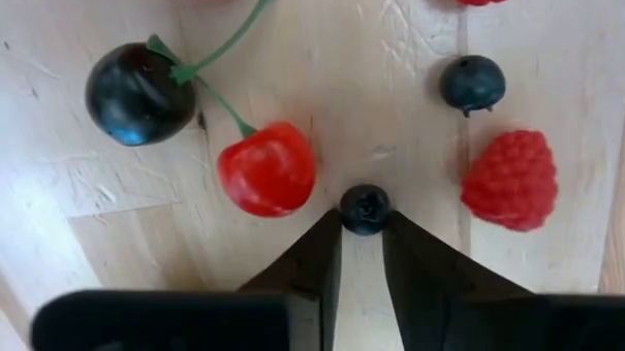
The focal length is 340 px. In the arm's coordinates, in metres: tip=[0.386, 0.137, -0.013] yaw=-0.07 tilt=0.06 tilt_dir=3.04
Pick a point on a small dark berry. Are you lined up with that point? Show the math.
Small dark berry: pixel (366, 206)
Spot straight below the gripper: (364, 224)
Error right in the image ≈ -0.001 m
Error up in the image ≈ 0.011 m
Image right, in the arm's axes = (cos(yaw), sin(yaw)) = (cos(-0.07), sin(-0.07)) = (0.998, -0.070)
Image up, in the arm's axes = (-sin(yaw), cos(yaw)) = (0.070, 0.998)
Move = error right × image right + error up × image up = -0.001 × (0.998, -0.070) + 0.011 × (0.070, 0.998) = (0.000, 0.011) m
Goal = tip + move = (0.386, 0.137) + (0.000, 0.011) = (0.386, 0.148) m
Length of the move = √(0.000² + 0.011²) = 0.011 m
Lined up (within 0.02 m)? 0.011 < 0.02, so yes
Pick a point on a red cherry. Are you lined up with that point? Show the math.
Red cherry: pixel (267, 169)
Spot straight below the gripper: (364, 224)
Error right in the image ≈ -0.024 m
Error up in the image ≈ 0.028 m
Image right, in the arm's axes = (cos(yaw), sin(yaw)) = (cos(-0.07), sin(-0.07)) = (0.998, -0.070)
Image up, in the arm's axes = (-sin(yaw), cos(yaw)) = (0.070, 0.998)
Move = error right × image right + error up × image up = -0.024 × (0.998, -0.070) + 0.028 × (0.070, 0.998) = (-0.022, 0.030) m
Goal = tip + move = (0.386, 0.137) + (-0.022, 0.030) = (0.364, 0.167) m
Length of the move = √((-0.022)² + 0.030²) = 0.037 m
Lined up (within 0.02 m)? 0.037 ≥ 0.02, so no
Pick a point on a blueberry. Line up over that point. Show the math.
Blueberry: pixel (474, 85)
Spot straight below the gripper: (364, 224)
Error right in the image ≈ 0.024 m
Error up in the image ≈ 0.047 m
Image right, in the arm's axes = (cos(yaw), sin(yaw)) = (cos(-0.07), sin(-0.07)) = (0.998, -0.070)
Image up, in the arm's axes = (-sin(yaw), cos(yaw)) = (0.070, 0.998)
Move = error right × image right + error up × image up = 0.024 × (0.998, -0.070) + 0.047 × (0.070, 0.998) = (0.027, 0.045) m
Goal = tip + move = (0.386, 0.137) + (0.027, 0.045) = (0.413, 0.182) m
Length of the move = √(0.027² + 0.045²) = 0.052 m
Lined up before moving (within 0.02 m)? 0.052 ≥ 0.02, so no
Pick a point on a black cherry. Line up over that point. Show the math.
Black cherry: pixel (139, 94)
Spot straight below the gripper: (364, 224)
Error right in the image ≈ -0.052 m
Error up in the image ≈ 0.044 m
Image right, in the arm's axes = (cos(yaw), sin(yaw)) = (cos(-0.07), sin(-0.07)) = (0.998, -0.070)
Image up, in the arm's axes = (-sin(yaw), cos(yaw)) = (0.070, 0.998)
Move = error right × image right + error up × image up = -0.052 × (0.998, -0.070) + 0.044 × (0.070, 0.998) = (-0.049, 0.048) m
Goal = tip + move = (0.386, 0.137) + (-0.049, 0.048) = (0.337, 0.185) m
Length of the move = √((-0.049)² + 0.048²) = 0.069 m
Lined up before moving (within 0.02 m)? 0.069 ≥ 0.02, so no
